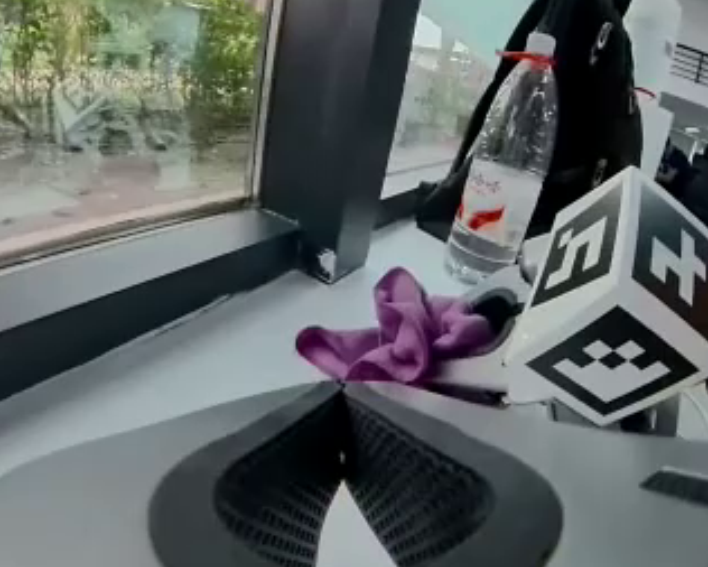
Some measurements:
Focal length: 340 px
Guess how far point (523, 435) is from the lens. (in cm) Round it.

8cm.

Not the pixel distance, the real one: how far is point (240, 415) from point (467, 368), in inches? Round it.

6in.

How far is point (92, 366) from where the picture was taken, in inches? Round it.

8in.

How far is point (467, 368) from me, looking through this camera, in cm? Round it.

21cm.

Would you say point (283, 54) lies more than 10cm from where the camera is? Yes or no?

Yes.

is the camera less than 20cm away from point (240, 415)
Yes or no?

Yes.

